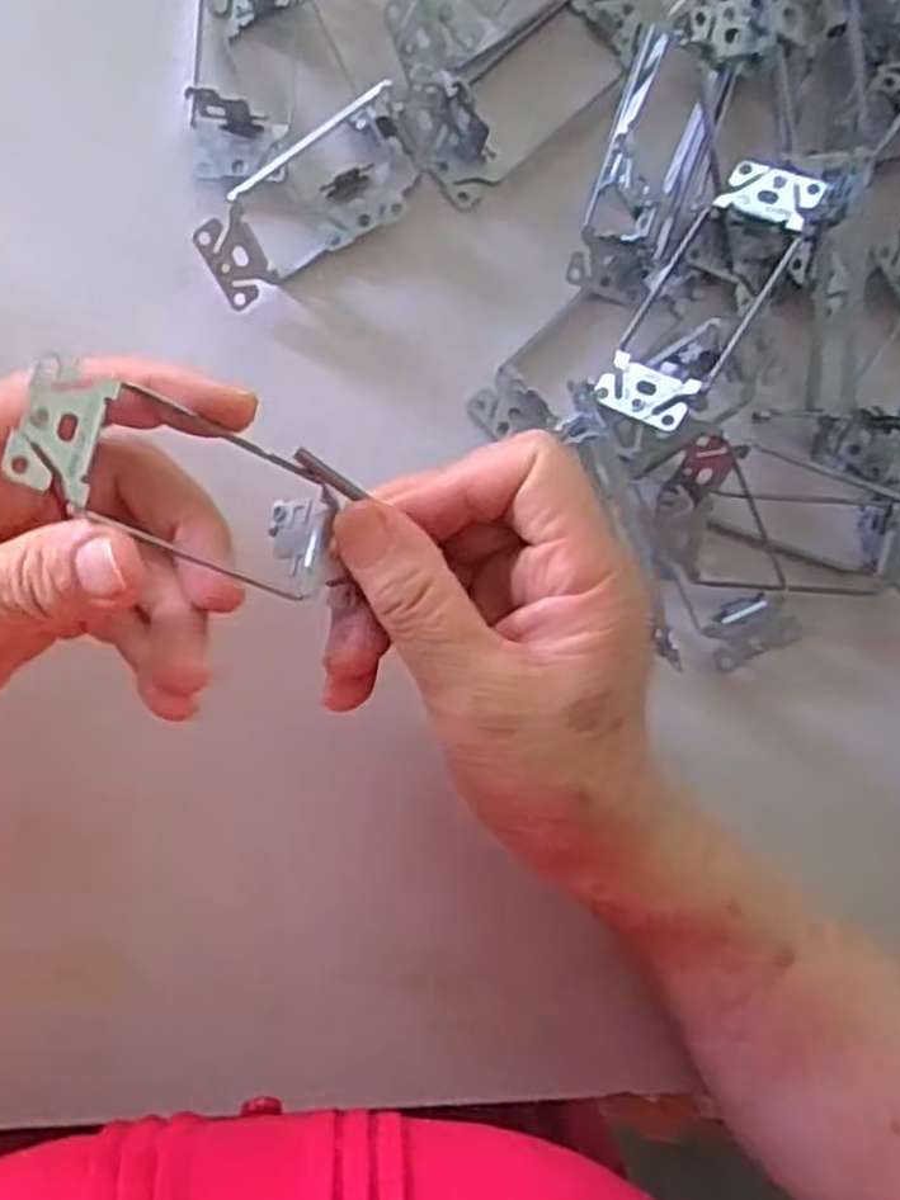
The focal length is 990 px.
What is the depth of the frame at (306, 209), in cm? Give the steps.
Opposite edges: (210, 274), (404, 138)
Actual span ≈ 8.4 cm
Span in pixels = sqrt((404 - 210)^2 + (274 - 138)^2) = 237 px
Depth = focal length * actual span / span in pixels = 990 * 8.4 / 237 = 35.1 cm
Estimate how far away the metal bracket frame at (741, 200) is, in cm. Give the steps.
Opposite edges: (789, 170), (626, 419)
Actual span ≈ 10.8 cm
Span in pixels = sqrt((789 - 626)^2 + (419 - 170)^2) = 298 px
Depth = focal length * actual span / span in pixels = 990 * 10.8 / 298 = 35.9 cm
